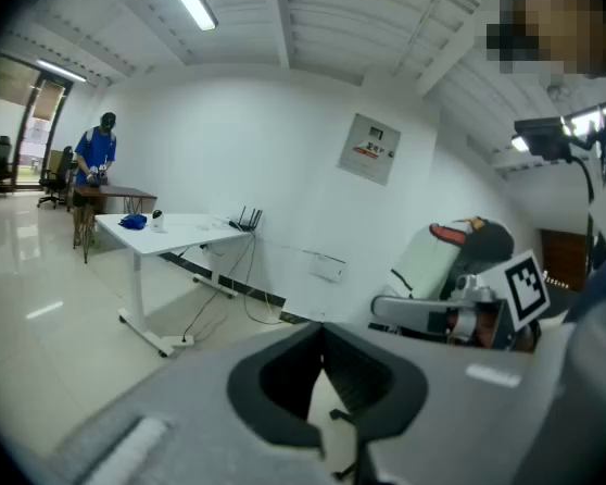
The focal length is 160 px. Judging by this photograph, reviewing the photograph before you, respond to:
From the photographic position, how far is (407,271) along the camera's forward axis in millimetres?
490

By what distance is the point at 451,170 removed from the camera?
1240 mm

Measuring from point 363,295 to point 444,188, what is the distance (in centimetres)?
136.3

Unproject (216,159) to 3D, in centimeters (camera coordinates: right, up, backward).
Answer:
(-93.8, 89.1, -155.8)

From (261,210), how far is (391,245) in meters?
1.280

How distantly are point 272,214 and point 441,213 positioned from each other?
5.567ft

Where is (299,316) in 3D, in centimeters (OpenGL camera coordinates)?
(-4.2, -72.4, -151.3)

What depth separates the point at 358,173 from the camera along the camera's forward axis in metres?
1.317

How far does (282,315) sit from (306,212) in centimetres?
102.7

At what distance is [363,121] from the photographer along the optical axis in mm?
1243

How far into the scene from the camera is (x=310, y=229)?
1.448m

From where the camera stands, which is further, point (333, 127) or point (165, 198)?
point (165, 198)

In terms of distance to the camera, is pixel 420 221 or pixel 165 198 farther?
pixel 165 198

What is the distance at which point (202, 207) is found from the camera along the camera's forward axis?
5.429ft

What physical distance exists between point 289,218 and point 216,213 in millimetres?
805

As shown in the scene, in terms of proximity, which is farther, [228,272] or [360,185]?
[228,272]

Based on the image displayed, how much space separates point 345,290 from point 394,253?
575 millimetres

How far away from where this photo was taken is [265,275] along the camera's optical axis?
166.1cm

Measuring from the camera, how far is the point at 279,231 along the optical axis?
1.583 m

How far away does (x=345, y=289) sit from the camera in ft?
4.805

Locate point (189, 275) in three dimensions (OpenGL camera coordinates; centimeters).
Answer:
(-131.8, -38.2, -169.0)
